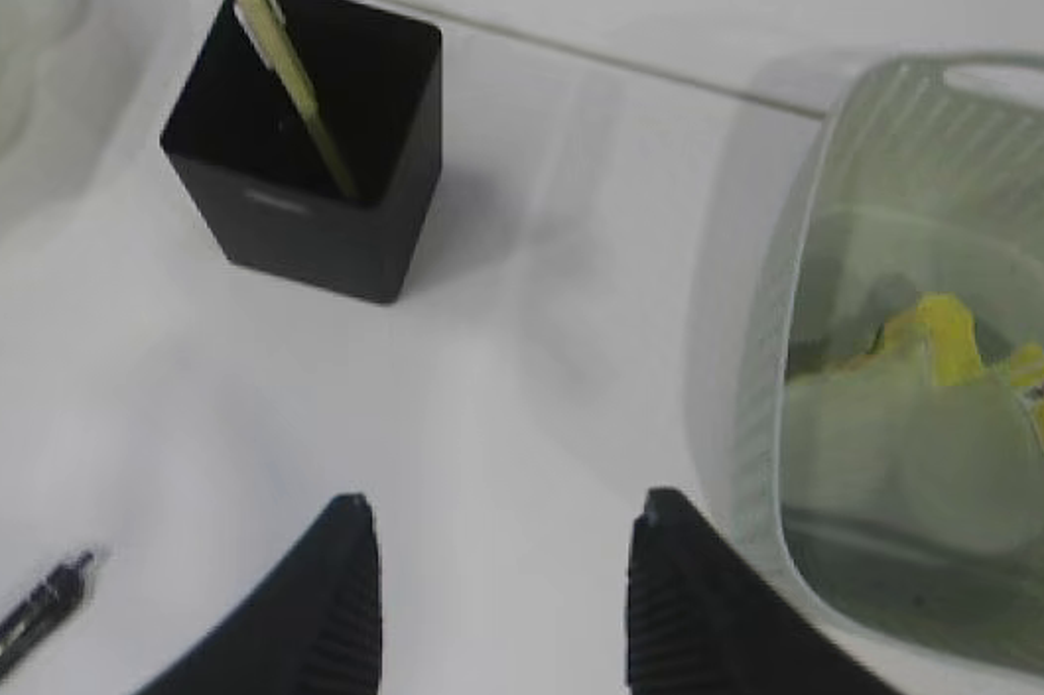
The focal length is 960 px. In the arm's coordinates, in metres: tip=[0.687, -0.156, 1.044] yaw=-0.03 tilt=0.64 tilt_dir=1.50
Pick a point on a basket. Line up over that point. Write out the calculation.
Basket: pixel (936, 186)
Where the gripper would land: (466, 525)
Offset right in the image ≈ 0.196 m
Offset up in the image ≈ 0.138 m
Image right, in the arm's axes = (cos(yaw), sin(yaw)) = (cos(-0.03), sin(-0.03)) = (1.000, -0.030)
Image up, in the arm's axes = (-sin(yaw), cos(yaw)) = (0.030, 1.000)
Move = offset right × image right + offset up × image up = 0.196 × (1.000, -0.030) + 0.138 × (0.030, 1.000) = (0.200, 0.132) m
Goal = tip + move = (0.687, -0.156) + (0.200, 0.132) = (0.887, -0.024) m
Length of the move = √(0.200² + 0.132²) = 0.240 m
Already lined up (within 0.02 m)? 0.240 ≥ 0.02, so no
